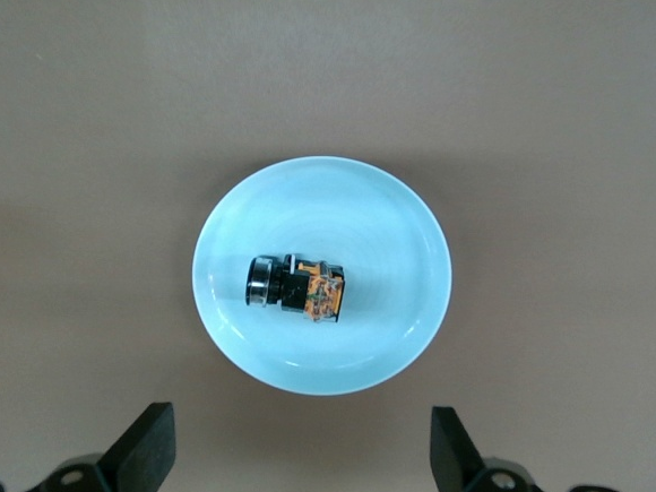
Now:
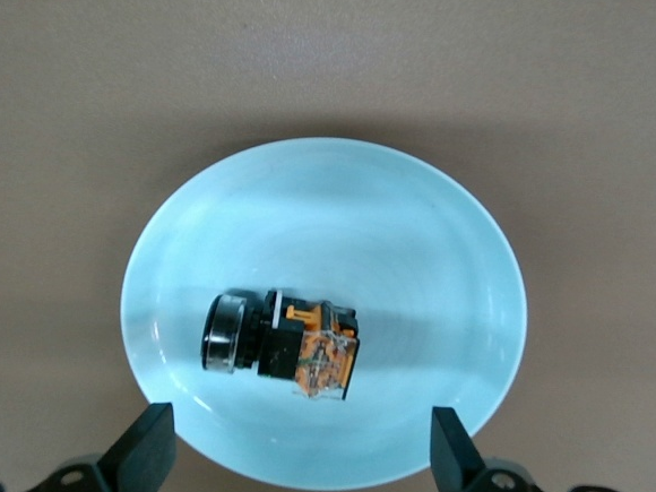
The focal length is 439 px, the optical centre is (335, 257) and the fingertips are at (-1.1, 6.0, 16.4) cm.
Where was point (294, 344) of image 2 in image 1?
[304, 284]
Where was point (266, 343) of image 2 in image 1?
[286, 284]
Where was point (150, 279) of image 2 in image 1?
[210, 251]
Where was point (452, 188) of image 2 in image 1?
[404, 190]
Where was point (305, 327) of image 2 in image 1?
[311, 274]
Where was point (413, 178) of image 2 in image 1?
[379, 182]
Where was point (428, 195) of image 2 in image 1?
[389, 194]
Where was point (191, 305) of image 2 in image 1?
[236, 266]
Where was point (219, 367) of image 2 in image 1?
[257, 302]
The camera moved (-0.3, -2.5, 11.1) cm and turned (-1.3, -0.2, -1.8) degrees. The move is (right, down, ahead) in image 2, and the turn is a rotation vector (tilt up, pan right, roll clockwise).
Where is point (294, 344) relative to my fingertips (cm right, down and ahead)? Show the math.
Match in image 1: (304, 284)
Lens distortion: small
Without the rotation = (304, 284) rotated by (1.3, 0.2, 1.8) degrees = (305, 273)
Disparity in y = 273 - 344 = -71 px
Pixels from centre = 273 - 257 = 16 px
Depth = (focal length * move down - pixels from centre * move ahead) / disparity = (439 * (-2.5) - 16 * 11.1) / (-71) = (-1097.5 - 177.6) / (-71) = -1275.1 / (-71) = 18.0 cm
Right of the camera = (x - centre x) * depth / focal length = (294 - 335) * 18.0 / 439 = -1.7 cm
Down from the camera = (y - centre y) * depth / focal length = (344 - 257) * 18.0 / 439 = 3.6 cm
Offset = (right, down, depth) - fingertips = (-1.7, 3.6, 18.0) - (-1.1, 6.0, 16.4) = (-0.6, -2.4, 1.6) cm
Would closing now pinch that exact spot? no
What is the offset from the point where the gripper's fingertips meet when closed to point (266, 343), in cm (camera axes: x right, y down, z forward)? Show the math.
Match in image 1: (286, 284)
Lens distortion: small
Without the rotation = (286, 284) rotated by (1.3, 0.2, 1.8) degrees = (287, 272)
Disparity in y = 272 - 343 = -71 px
Pixels from centre = 272 - 257 = 15 px
Depth = (focal length * move down - pixels from centre * move ahead) / disparity = (439 * (-2.5) - 15 * 11.1) / (-71) = (-1097.5 - 166.5) / (-71) = -1264 / (-71) = 17.8 cm
Right of the camera = (x - centre x) * depth / focal length = (266 - 335) * 17.8 / 439 = -2.8 cm
Down from the camera = (y - centre y) * depth / focal length = (343 - 257) * 17.8 / 439 = 3.5 cm
Offset = (right, down, depth) - fingertips = (-2.8, 3.5, 17.8) - (-1.1, 6.0, 16.4) = (-1.7, -2.5, 1.4) cm
Would closing now pinch that exact spot? no
